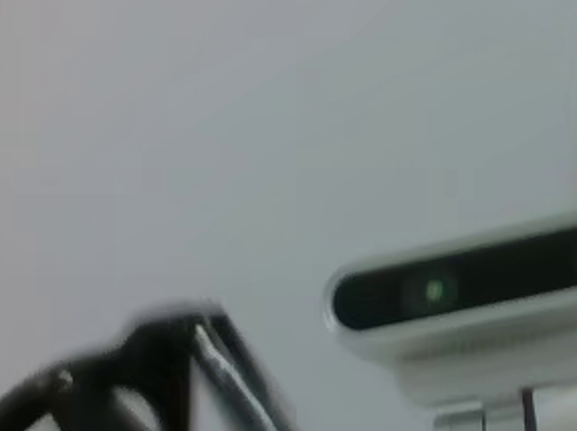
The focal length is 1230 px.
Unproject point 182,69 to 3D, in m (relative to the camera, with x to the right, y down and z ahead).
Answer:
(-0.065, -0.090, 0.777)

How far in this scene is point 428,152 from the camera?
742 mm

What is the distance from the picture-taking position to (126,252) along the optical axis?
775 mm

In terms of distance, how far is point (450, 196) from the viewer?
2.417ft

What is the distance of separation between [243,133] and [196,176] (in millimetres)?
39

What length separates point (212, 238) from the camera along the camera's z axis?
2.507 feet

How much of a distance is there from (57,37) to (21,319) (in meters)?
0.178

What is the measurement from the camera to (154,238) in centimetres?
77.2

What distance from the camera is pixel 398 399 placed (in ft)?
2.410

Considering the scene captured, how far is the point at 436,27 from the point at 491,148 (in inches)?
3.20

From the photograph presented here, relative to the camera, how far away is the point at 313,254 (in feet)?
2.462

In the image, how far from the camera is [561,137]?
72.7 centimetres

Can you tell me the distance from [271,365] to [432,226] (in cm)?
13.0

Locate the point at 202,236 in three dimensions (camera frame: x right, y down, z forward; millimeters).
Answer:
(-52, 13, 766)

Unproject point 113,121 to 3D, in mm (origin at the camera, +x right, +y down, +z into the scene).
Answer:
(-107, -58, 784)

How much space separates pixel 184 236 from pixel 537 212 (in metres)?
0.217

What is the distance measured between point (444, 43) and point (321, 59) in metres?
0.076

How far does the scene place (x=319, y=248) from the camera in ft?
2.461
